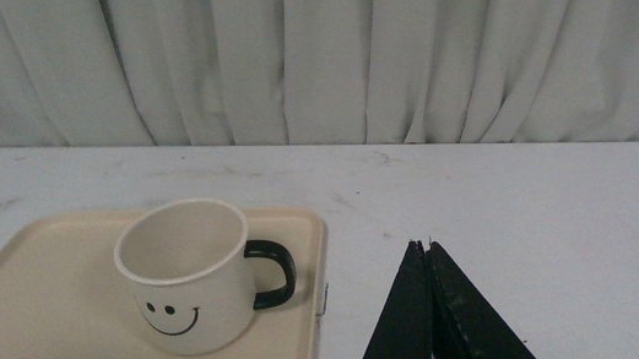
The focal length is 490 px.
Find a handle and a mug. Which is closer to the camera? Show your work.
Handle: at (256, 249), depth: about 35.9 cm
Mug: at (180, 255), depth: about 41.1 cm
Comparison: 35.9 < 41.1
Closer: handle
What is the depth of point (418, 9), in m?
0.506
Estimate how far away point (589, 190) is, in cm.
55.3
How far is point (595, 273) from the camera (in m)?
0.446
